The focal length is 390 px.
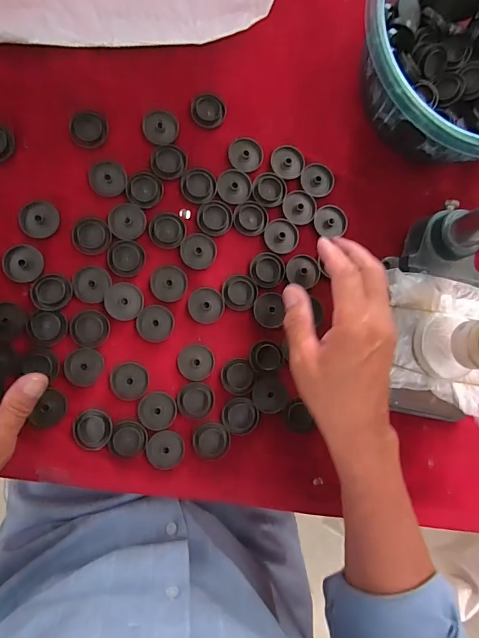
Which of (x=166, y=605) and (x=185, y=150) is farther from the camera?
(x=185, y=150)

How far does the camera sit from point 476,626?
1.15 m

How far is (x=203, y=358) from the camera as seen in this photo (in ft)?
1.19

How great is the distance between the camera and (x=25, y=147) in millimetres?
352

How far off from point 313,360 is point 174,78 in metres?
0.30

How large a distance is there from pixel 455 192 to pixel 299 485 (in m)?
0.34

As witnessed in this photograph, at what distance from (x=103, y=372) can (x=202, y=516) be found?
200mm

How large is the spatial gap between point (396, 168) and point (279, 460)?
32.2 centimetres

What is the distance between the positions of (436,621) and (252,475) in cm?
17.2

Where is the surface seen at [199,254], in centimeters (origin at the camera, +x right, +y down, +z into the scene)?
(-3.7, -6.0, 36.5)

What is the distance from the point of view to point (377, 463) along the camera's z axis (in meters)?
0.28

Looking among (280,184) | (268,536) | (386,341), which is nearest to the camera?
(386,341)

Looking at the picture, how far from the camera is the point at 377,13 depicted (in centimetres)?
32.1

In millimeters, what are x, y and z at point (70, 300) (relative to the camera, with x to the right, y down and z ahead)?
(-149, -17, 347)

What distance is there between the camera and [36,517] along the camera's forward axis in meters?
0.40

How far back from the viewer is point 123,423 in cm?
34.6

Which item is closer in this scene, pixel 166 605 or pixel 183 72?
pixel 166 605

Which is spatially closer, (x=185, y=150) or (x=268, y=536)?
(x=185, y=150)

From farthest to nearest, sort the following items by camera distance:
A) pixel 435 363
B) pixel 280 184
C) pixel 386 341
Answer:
pixel 280 184
pixel 435 363
pixel 386 341

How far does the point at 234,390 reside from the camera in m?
0.36

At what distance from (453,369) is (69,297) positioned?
0.34m

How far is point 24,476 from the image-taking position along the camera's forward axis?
12.96 inches

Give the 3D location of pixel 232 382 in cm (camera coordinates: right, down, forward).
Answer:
(-0.6, 5.8, 35.8)
